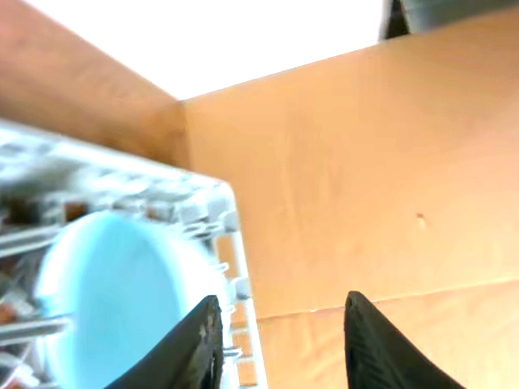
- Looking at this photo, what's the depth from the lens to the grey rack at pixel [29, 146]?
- 21.9 centimetres
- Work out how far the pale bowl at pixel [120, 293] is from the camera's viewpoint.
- 25.1 centimetres
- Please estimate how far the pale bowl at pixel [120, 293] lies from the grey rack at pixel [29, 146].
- 10.8 centimetres
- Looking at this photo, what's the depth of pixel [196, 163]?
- 65.6 centimetres
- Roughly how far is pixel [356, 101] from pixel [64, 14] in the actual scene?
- 41.6 centimetres
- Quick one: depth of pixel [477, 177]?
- 53.1 centimetres
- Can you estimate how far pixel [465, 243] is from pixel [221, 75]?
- 46.4 centimetres
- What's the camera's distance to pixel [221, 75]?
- 61.0 centimetres
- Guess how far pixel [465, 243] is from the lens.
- 53.1 centimetres
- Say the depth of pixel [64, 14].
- 39.7 centimetres
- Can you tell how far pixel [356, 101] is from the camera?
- 58.8 centimetres
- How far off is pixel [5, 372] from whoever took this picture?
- 25.7 centimetres
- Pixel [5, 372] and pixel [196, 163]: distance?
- 44.1 centimetres
